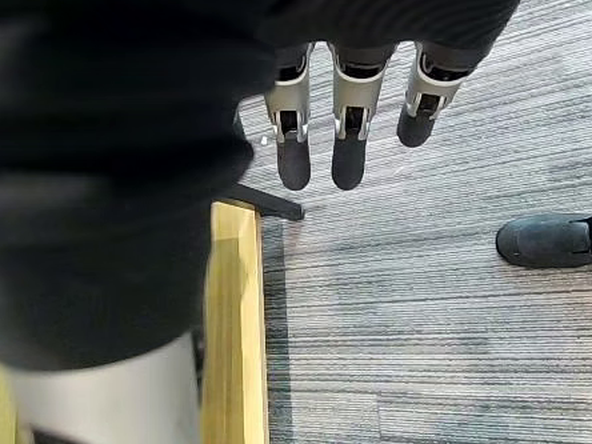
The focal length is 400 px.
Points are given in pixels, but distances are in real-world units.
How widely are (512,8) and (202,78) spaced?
66 mm

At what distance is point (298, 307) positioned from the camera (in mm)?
641

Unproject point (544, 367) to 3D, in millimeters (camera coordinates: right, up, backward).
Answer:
(299, -175, -470)

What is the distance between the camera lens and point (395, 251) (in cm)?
57.0

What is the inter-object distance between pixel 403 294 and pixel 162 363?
53.4 centimetres

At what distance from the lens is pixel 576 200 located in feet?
1.527

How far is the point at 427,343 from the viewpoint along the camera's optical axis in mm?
538

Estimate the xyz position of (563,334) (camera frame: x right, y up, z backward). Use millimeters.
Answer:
(319, -134, -463)

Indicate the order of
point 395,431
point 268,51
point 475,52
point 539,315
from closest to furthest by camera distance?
point 268,51
point 475,52
point 539,315
point 395,431

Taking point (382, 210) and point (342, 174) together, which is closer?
point (342, 174)

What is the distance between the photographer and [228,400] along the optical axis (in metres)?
0.548

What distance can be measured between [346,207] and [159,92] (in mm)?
576

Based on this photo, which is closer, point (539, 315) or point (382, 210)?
point (539, 315)

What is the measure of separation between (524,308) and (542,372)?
0.076 meters

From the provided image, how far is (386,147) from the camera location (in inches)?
23.30

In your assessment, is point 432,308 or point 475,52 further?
point 432,308

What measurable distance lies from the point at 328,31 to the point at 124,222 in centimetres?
4.9

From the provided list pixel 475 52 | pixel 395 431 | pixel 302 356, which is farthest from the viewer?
pixel 302 356

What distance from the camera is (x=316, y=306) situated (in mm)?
626

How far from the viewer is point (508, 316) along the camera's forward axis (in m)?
0.492

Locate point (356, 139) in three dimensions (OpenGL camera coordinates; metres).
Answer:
(0.025, 0.034, -0.164)

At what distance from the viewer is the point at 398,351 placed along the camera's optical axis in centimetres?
55.7

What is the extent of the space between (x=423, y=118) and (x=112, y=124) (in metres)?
0.129
